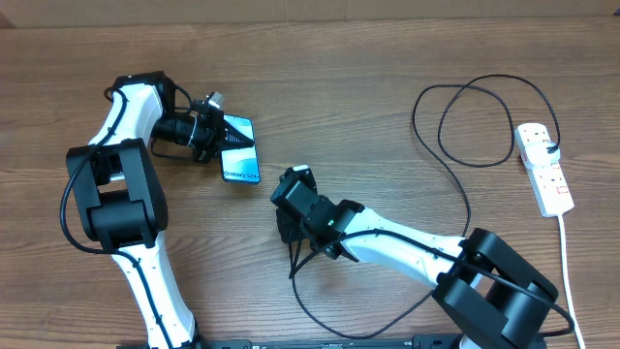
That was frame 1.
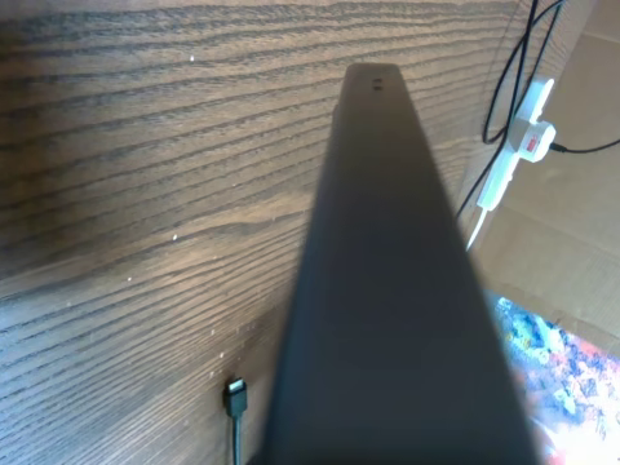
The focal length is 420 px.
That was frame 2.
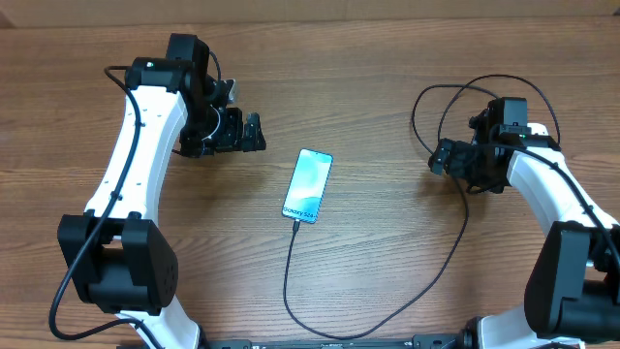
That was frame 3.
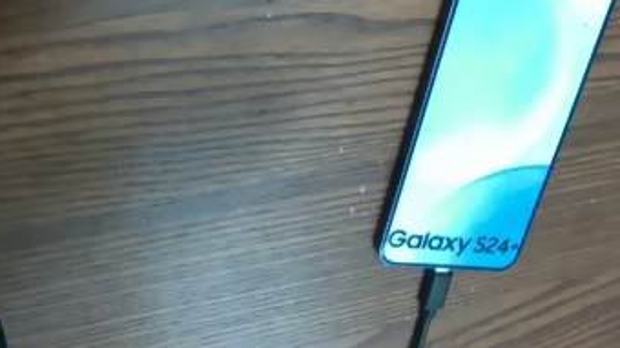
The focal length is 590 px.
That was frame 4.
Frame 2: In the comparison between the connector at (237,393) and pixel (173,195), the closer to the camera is pixel (173,195).
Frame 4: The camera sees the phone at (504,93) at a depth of 25.3 centimeters.
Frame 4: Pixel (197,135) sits 22.9 centimeters from the camera.
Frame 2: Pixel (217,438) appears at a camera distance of 25.3 centimeters.
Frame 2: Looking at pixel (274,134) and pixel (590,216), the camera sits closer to pixel (274,134).
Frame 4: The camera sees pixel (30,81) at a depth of 20.3 centimeters.
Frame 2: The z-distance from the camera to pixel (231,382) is 23.3 centimeters.
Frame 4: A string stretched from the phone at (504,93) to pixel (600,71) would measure 5.8 centimeters.
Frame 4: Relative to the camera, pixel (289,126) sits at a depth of 23.9 centimeters.
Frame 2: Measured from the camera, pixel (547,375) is 99.6 centimeters away.
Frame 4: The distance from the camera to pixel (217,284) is 26.1 centimeters.
